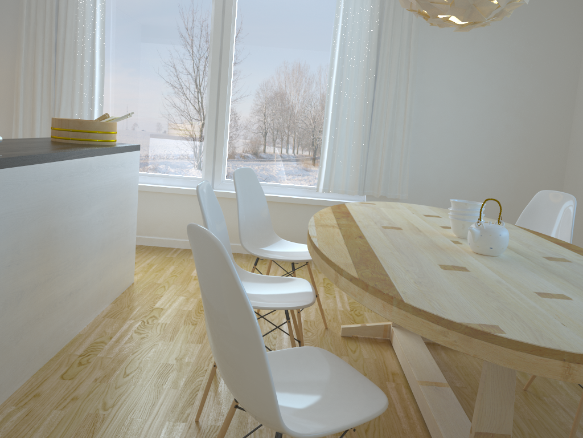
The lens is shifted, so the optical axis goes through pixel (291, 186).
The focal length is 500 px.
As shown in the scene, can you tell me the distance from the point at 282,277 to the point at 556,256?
113cm

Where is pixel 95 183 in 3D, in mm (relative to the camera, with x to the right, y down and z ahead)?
(-1040, -20, 2680)

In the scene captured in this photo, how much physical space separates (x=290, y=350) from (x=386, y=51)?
10.7 ft

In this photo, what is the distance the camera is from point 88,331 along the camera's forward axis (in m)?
2.64

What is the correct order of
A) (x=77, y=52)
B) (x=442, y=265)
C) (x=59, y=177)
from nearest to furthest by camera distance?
1. (x=442, y=265)
2. (x=59, y=177)
3. (x=77, y=52)

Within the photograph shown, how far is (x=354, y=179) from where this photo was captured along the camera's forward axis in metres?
4.28

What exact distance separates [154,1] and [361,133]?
2120mm

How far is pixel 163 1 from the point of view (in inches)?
172

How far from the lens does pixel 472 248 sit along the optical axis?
1906mm

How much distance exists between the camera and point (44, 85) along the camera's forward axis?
14.1ft

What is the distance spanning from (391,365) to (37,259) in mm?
1728

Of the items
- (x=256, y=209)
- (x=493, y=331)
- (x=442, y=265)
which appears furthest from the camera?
(x=256, y=209)

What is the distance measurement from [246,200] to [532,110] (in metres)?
2.85

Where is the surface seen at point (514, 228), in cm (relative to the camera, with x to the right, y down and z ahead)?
(114, 21, 256)

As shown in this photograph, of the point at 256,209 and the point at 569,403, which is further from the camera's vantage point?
the point at 256,209

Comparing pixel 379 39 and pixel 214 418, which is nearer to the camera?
pixel 214 418

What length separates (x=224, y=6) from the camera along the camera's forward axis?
438cm

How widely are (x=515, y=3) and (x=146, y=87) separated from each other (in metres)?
3.32

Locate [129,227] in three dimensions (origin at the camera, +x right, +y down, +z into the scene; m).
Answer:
(-1.06, 0.27, 3.29)

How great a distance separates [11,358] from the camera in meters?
1.98

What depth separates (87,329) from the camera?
267cm

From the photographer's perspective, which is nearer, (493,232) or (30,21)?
(493,232)

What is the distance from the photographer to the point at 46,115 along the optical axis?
14.2ft
